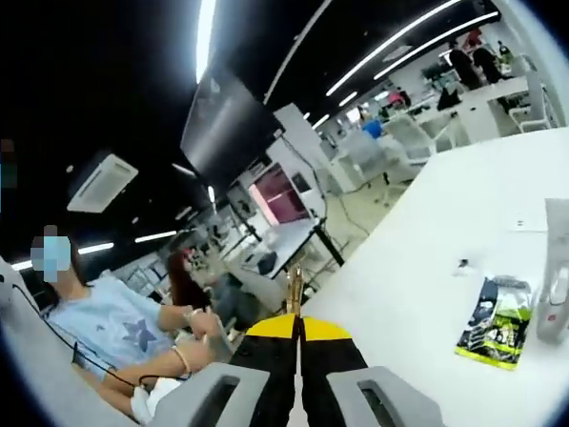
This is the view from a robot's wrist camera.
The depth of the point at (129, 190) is 2.66m.
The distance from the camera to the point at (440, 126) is 1.53m.
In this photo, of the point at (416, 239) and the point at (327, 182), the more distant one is the point at (327, 182).
